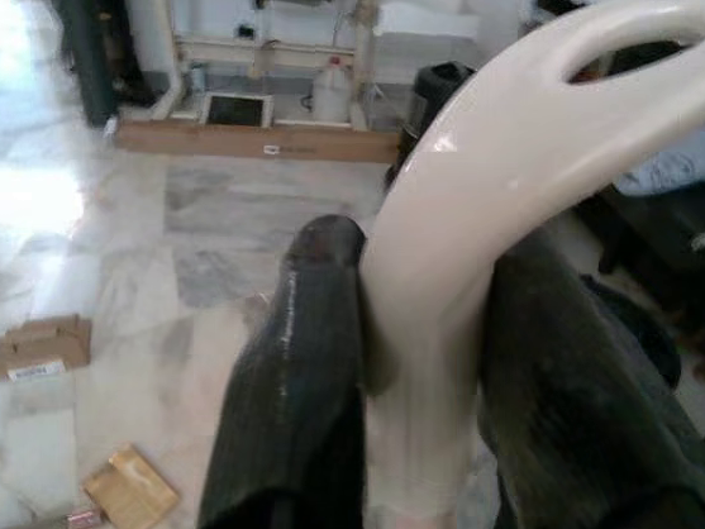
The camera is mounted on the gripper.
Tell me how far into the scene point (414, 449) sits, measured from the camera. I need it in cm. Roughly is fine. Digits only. 9
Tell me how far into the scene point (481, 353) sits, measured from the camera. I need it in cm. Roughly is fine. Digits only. 8
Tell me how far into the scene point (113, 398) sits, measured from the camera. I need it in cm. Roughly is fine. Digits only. 96
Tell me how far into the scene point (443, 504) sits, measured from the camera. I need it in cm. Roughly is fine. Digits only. 11
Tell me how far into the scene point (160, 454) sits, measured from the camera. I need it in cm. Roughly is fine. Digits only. 88
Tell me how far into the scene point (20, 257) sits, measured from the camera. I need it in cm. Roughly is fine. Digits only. 124
